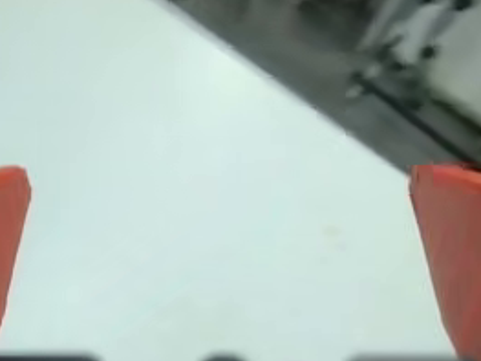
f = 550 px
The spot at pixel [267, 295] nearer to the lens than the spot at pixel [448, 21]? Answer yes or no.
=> Yes
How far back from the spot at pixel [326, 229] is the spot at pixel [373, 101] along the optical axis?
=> Approx. 189.9 cm
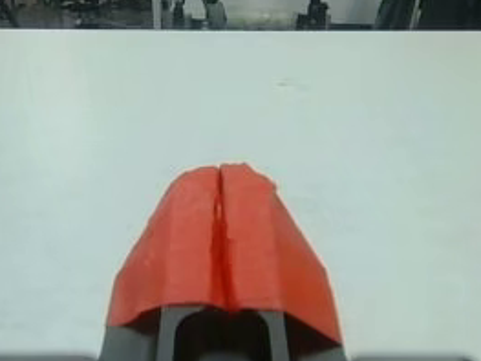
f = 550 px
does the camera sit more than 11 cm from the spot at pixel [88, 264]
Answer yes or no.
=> Yes
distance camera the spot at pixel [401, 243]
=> Approx. 24.5 cm
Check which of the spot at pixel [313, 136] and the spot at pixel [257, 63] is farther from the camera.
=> The spot at pixel [257, 63]
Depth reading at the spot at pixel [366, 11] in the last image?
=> Approx. 251.9 cm
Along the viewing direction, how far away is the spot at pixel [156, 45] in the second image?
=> Approx. 57.2 cm
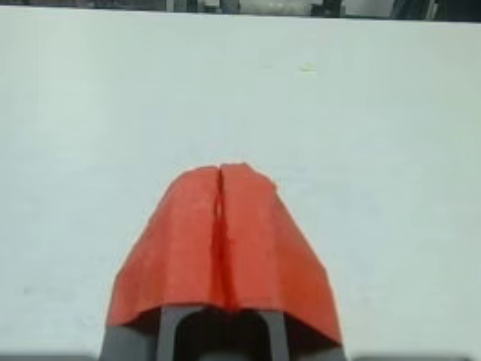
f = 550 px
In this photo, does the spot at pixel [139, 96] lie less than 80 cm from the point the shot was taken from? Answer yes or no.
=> Yes
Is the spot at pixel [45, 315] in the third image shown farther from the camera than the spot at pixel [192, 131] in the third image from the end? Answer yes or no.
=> No
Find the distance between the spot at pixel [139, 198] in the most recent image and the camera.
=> Approx. 26.4 cm
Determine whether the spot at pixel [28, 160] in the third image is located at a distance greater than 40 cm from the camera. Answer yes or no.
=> No
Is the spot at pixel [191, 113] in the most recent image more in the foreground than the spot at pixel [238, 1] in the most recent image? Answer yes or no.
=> Yes
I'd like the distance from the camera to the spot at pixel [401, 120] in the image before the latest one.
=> Approx. 38.1 cm
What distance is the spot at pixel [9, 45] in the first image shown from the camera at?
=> Approx. 45.3 cm
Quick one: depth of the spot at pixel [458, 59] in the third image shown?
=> Approx. 50.0 cm
